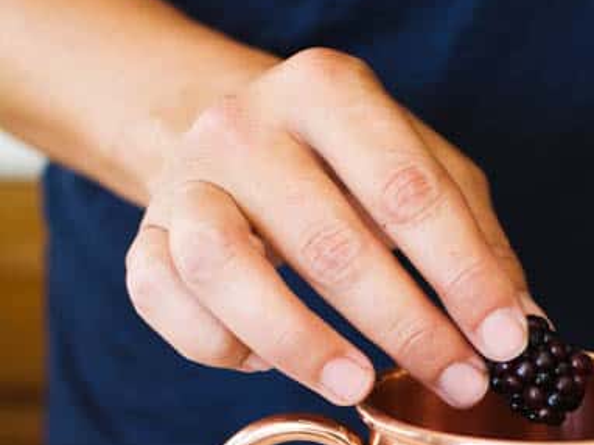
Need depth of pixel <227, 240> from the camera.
65 cm.
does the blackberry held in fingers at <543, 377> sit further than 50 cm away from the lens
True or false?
True.
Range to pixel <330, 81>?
66 cm.
